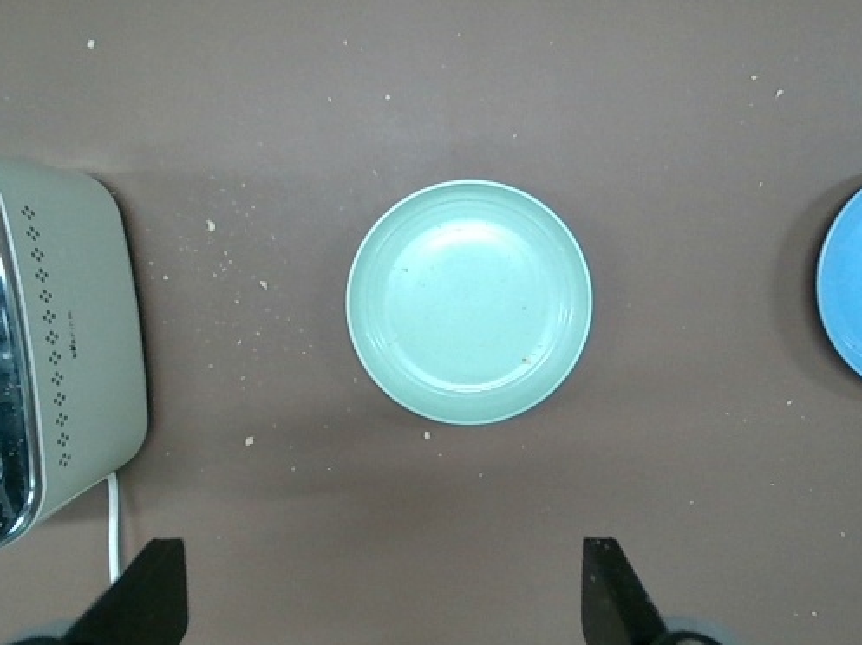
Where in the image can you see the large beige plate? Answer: large beige plate not visible
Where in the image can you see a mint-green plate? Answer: <467, 302>
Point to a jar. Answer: no jar in view
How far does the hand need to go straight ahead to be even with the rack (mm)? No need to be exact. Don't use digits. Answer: not in frame
